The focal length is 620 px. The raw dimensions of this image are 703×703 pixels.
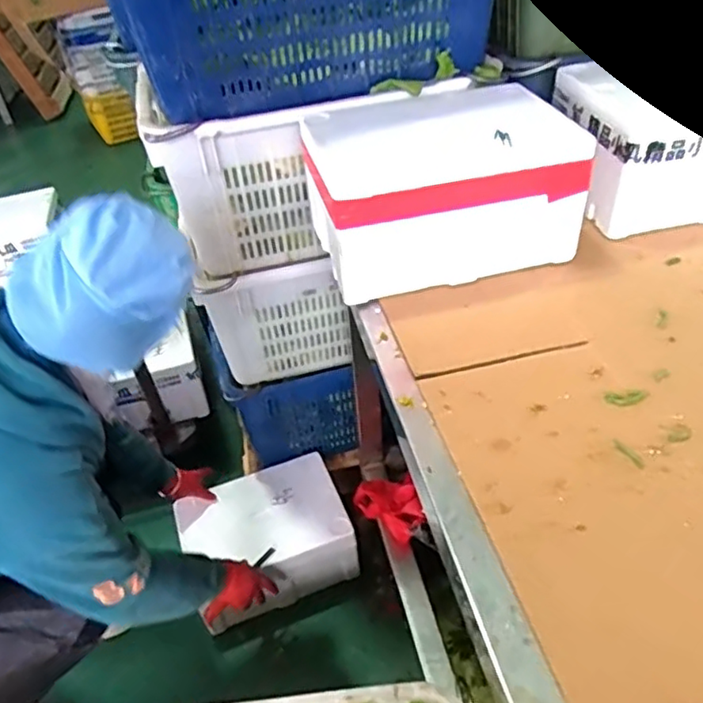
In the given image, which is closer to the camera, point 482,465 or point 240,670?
point 482,465

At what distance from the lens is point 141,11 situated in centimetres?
83.5

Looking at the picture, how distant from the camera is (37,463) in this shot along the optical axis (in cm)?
71.7

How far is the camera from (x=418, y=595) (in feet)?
3.796

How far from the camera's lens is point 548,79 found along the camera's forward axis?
102.8 centimetres

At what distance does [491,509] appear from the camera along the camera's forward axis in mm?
609

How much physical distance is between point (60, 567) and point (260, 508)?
56.0 centimetres

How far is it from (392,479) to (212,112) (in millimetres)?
796

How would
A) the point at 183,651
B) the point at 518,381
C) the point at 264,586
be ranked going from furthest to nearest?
the point at 183,651, the point at 264,586, the point at 518,381

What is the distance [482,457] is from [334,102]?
601mm

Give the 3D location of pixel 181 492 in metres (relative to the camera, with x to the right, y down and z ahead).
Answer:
(-0.351, 0.291, 1.291)

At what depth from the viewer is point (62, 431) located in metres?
0.726

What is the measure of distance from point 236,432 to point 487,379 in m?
0.927

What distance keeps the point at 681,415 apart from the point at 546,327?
7.69 inches

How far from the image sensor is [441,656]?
1.088 meters

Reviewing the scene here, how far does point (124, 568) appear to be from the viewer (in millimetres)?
827

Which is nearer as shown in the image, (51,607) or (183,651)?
(51,607)

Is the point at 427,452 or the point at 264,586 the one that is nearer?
the point at 427,452

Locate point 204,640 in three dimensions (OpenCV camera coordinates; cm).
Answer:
(-31.1, 61.0, 132.0)

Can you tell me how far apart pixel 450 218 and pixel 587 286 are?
22.0cm

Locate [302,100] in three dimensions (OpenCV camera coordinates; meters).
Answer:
(-0.076, -0.390, 0.969)

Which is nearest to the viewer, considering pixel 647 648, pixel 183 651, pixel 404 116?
pixel 647 648

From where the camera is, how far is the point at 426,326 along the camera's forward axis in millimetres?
831
